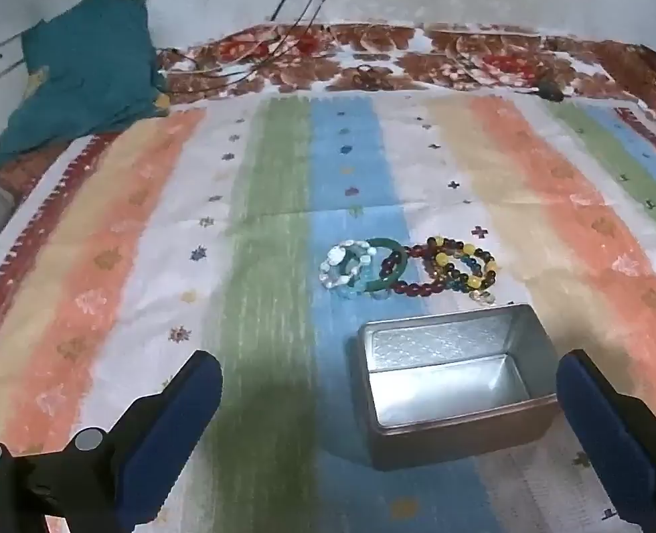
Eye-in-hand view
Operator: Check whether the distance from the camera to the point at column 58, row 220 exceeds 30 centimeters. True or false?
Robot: True
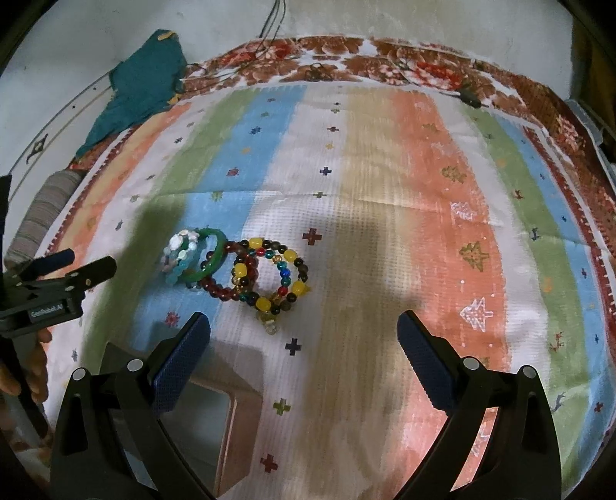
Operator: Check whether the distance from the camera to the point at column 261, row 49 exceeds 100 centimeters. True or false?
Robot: False
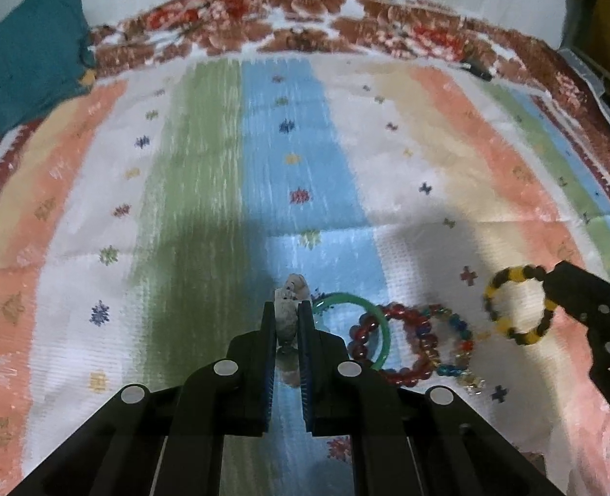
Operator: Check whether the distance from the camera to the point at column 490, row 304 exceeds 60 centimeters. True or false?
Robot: False
